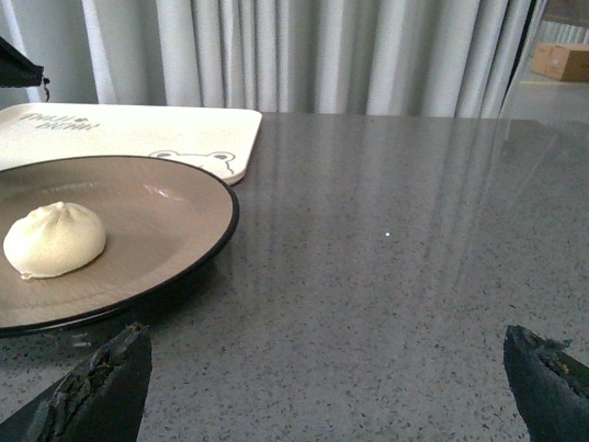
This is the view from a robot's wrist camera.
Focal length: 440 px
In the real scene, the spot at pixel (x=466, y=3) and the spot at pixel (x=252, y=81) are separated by 0.337 meters, point to point.
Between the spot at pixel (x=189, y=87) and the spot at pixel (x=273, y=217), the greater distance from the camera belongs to the spot at pixel (x=189, y=87).
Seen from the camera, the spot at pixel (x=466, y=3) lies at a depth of 0.656 meters.
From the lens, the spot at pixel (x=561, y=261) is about 0.344 meters away.
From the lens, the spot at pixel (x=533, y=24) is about 0.669 meters away.
